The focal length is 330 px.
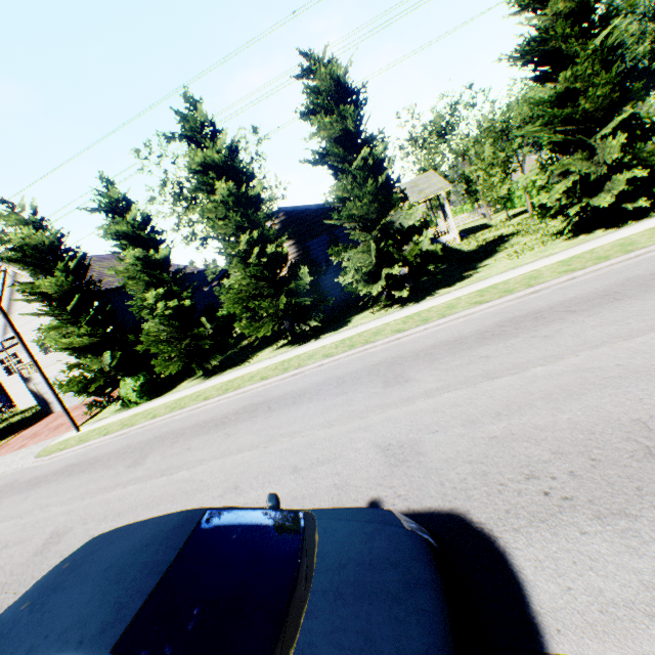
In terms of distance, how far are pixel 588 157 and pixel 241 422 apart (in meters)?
15.5

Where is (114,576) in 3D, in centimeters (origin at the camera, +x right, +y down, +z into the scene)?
(-171, 199, 262)

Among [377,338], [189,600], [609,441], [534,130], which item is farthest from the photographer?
[534,130]

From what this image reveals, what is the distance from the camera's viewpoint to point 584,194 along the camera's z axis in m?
12.4

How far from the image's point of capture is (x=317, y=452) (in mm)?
6262

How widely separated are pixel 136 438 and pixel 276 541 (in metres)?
11.6

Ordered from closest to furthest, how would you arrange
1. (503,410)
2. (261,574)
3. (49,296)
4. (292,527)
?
(261,574)
(292,527)
(503,410)
(49,296)

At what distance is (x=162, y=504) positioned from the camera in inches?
269

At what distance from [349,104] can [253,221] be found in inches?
242

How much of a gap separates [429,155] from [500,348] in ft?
112

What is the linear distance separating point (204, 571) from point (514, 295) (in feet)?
33.5

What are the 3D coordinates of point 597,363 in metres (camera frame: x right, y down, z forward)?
(4.42, 0.59, 5.36)

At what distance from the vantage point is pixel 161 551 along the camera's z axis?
9.06ft

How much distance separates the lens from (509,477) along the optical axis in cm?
400

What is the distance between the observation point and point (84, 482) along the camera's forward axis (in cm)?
996

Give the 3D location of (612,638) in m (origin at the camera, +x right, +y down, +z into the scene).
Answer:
(2.06, 2.25, 2.37)

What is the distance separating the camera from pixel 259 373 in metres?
13.4

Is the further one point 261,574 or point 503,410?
point 503,410

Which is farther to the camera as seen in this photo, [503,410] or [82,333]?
[82,333]

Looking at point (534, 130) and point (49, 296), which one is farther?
point (49, 296)

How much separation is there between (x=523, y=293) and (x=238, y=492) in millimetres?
9309

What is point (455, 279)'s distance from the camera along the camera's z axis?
1534 cm

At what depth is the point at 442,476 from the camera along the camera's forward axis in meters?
4.46
